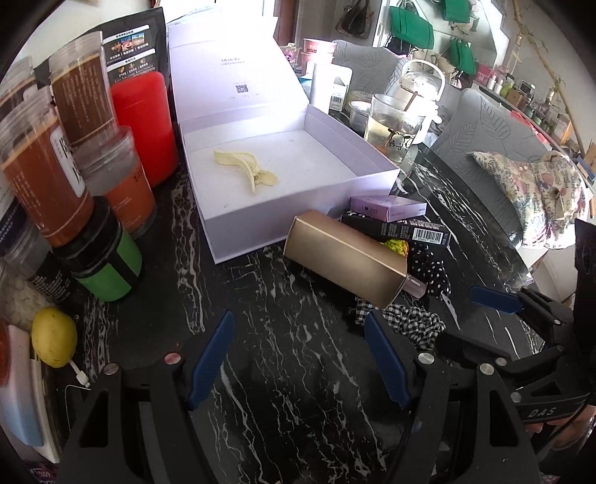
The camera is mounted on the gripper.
From this vantage point, how far off is pixel (231, 377)? Use a full sentence. From the viewpoint of this photo, pixel (231, 377) is 152 millimeters away.
What's the as-the-crow-flies distance from pixel (259, 359) to pixel (292, 441)? Use a full sentence. Pixel (292, 441) lies at a distance from pixel (259, 359) of about 72 millimeters.
Let me check the distance from pixel (373, 117) to pixel (231, 377). Use a full sentence. The distance of pixel (373, 117) from pixel (231, 377) is about 361 millimeters.
From the camera, how far is pixel (292, 441)? Use a full sentence. Pixel (292, 441) sits 126 millimeters from the camera.
